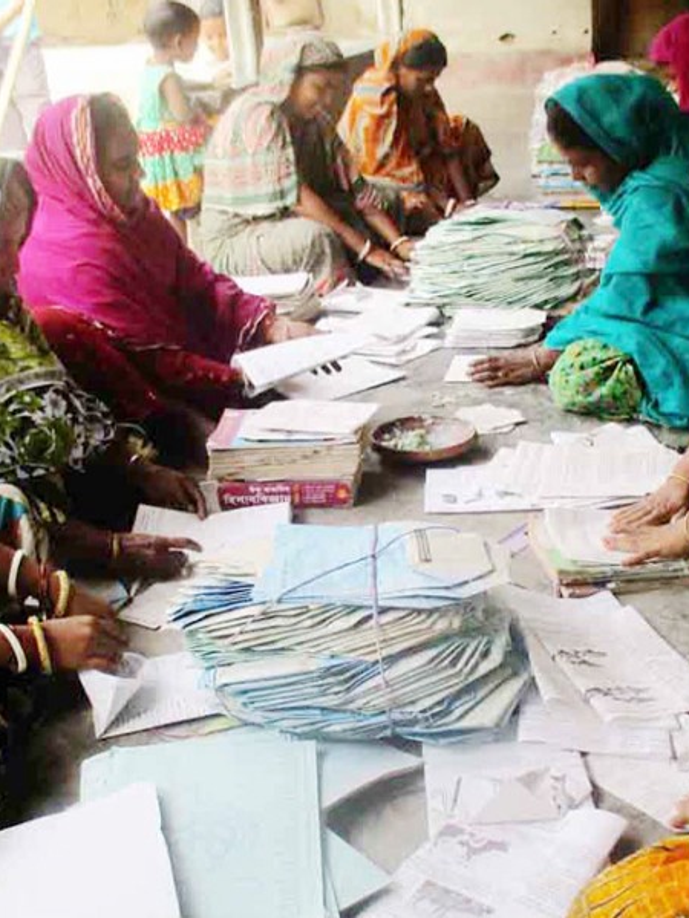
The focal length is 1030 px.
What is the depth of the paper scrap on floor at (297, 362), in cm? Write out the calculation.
Endpoints: (244, 385), (363, 334)
Real size: about 35.7 cm
Size in the image = sqrt((363 - 244)^2 + (385 - 334)^2) = 129 px
Depth = focal length * real size / size in the image = 1030 * 35.7 / 129 = 285.0 cm
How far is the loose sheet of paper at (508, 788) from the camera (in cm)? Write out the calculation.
Endpoints: (425, 790), (590, 778)
Real size: about 23.5 cm
Size in the image = sqrt((590 - 425)^2 + (790 - 778)^2) = 165 px
Depth = focal length * real size / size in the image = 1030 * 23.5 / 165 = 146.7 cm
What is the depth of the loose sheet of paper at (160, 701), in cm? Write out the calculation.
Endpoints: (91, 718), (211, 690)
Real size: about 20.2 cm
Size in the image = sqrt((211 - 91)^2 + (718 - 690)^2) = 123 px
Depth = focal length * real size / size in the image = 1030 * 20.2 / 123 = 169.2 cm
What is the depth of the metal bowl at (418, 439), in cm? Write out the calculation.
Endpoints: (371, 439), (478, 439)
Real size: about 26.8 cm
Size in the image = 478 - 371 = 107 px
Depth = focal length * real size / size in the image = 1030 * 26.8 / 107 = 258.0 cm
